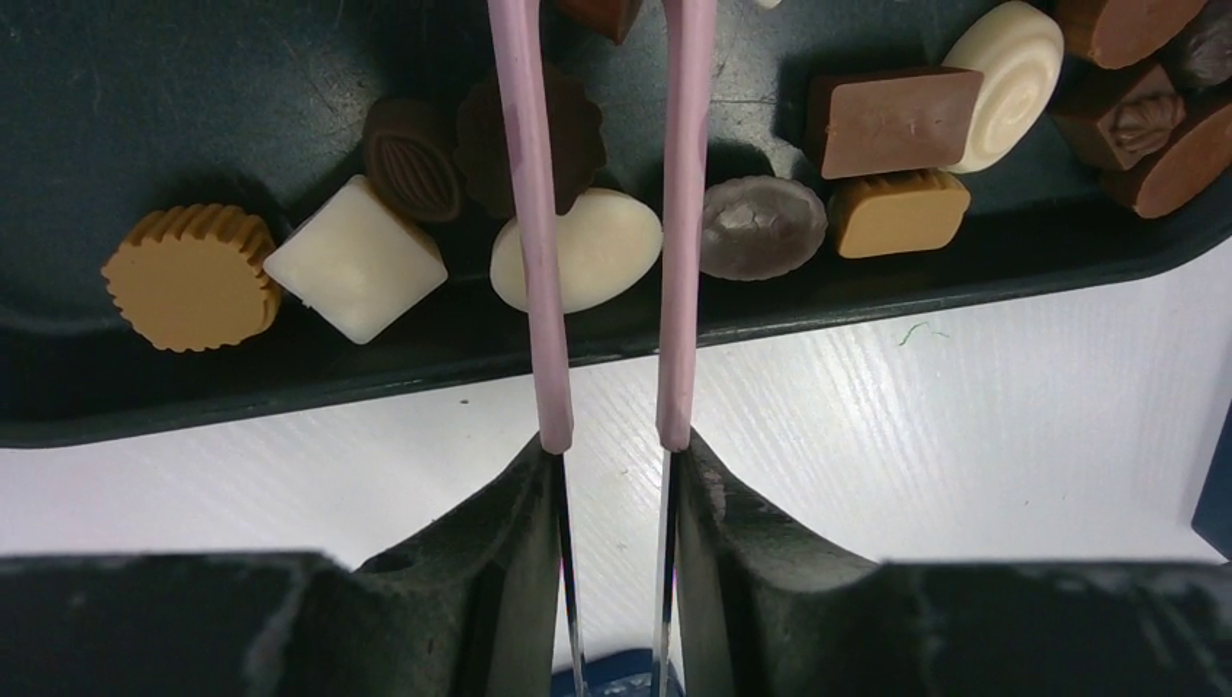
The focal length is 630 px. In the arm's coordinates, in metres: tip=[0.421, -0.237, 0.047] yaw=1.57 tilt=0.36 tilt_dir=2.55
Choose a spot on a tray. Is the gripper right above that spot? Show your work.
Tray: pixel (182, 102)
Where the gripper would land: (593, 351)
Offset right in the picture ≈ -0.079 m
Offset up in the picture ≈ 0.072 m
Picture right, in the arm's axes = (cos(yaw), sin(yaw)) = (cos(1.57), sin(1.57)) = (0.001, 1.000)
Picture up, in the arm's axes = (-sin(yaw), cos(yaw)) = (-1.000, 0.001)
Move = offset right × picture right + offset up × picture up = -0.079 × (0.001, 1.000) + 0.072 × (-1.000, 0.001) = (-0.072, -0.079) m
New position = tip + move = (0.421, -0.237) + (-0.072, -0.079) = (0.349, -0.316) m
Length of the move = √((-0.072)² + (-0.079)²) = 0.107 m
Lined up (within 0.02 m)? 0.107 ≥ 0.02, so no
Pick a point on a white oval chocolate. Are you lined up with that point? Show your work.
White oval chocolate: pixel (609, 231)
Where the gripper would land: (593, 351)
Offset right in the picture ≈ 0.002 m
Offset up in the picture ≈ 0.044 m
Picture right, in the arm's axes = (cos(yaw), sin(yaw)) = (cos(1.57), sin(1.57)) = (0.001, 1.000)
Picture up, in the arm's axes = (-sin(yaw), cos(yaw)) = (-1.000, 0.001)
Move = offset right × picture right + offset up × picture up = 0.002 × (0.001, 1.000) + 0.044 × (-1.000, 0.001) = (-0.044, 0.002) m
New position = tip + move = (0.421, -0.237) + (-0.044, 0.002) = (0.377, -0.235) m
Length of the move = √((-0.044)² + 0.002²) = 0.044 m
Lined up (within 0.02 m)? 0.044 ≥ 0.02, so no
